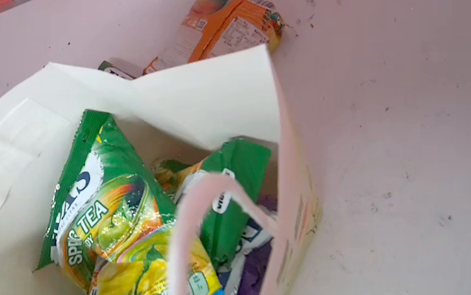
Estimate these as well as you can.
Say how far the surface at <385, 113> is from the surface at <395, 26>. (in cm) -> Estimated: 8.4 cm.
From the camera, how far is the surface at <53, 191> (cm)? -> Its depth is about 24.3 cm.
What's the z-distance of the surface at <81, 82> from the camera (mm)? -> Its depth is about 198 mm.
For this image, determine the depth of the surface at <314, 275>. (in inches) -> Maybe 14.8 in.
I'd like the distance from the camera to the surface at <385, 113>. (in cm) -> Somewhere near 41.0 cm.
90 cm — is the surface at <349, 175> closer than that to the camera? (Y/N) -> Y
